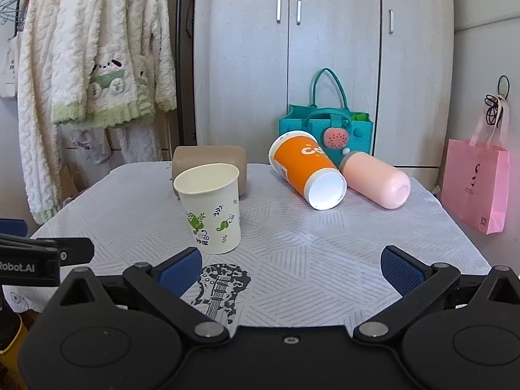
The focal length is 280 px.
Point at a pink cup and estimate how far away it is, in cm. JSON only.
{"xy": [387, 186], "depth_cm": 37.3}
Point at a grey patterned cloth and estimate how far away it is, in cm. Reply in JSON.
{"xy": [302, 265], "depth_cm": 27.2}
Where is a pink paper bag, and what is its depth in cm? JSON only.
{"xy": [476, 169], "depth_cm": 77.7}
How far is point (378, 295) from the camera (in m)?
0.234
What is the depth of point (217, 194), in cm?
24.9
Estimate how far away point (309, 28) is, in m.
0.895
